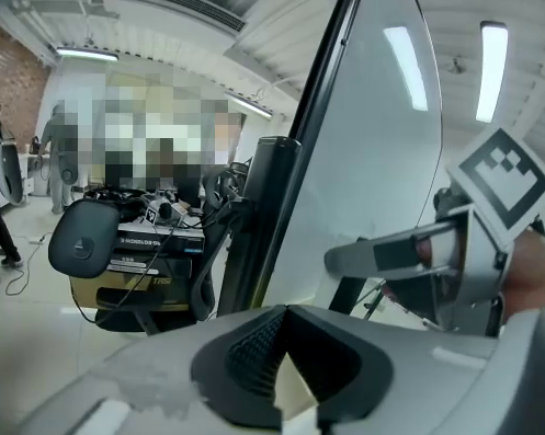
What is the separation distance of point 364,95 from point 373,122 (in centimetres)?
3.5

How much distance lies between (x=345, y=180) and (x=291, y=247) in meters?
0.093

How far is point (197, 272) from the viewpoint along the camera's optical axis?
0.616 meters

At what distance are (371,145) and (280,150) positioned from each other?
13.9 centimetres

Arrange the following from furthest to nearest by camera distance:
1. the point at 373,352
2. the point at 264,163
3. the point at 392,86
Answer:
the point at 392,86, the point at 264,163, the point at 373,352

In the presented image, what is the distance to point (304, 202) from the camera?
14.3 centimetres

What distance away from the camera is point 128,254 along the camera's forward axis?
459 mm

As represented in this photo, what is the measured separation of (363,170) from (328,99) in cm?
9.9

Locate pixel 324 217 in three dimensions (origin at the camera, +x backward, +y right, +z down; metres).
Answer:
(-0.169, 0.054, 0.000)

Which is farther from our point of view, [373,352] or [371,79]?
[371,79]

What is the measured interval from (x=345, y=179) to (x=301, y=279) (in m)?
0.128

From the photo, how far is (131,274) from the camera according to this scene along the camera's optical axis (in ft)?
1.523

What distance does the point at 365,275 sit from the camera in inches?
4.69

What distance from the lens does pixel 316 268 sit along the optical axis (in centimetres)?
20.2

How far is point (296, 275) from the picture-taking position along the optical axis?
0.181 meters

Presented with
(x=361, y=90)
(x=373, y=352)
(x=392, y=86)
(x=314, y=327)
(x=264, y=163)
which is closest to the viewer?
(x=373, y=352)

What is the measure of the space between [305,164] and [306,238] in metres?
0.075

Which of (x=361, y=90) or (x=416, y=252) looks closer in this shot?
(x=416, y=252)

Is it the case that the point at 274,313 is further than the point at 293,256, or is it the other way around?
the point at 293,256

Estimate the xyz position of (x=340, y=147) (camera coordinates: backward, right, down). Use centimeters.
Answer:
(-14.6, 6.5, -6.8)

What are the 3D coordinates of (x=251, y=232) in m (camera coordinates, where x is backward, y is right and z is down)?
(-0.115, -0.015, 0.011)

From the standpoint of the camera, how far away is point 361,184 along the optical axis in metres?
0.187

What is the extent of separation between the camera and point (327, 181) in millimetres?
151
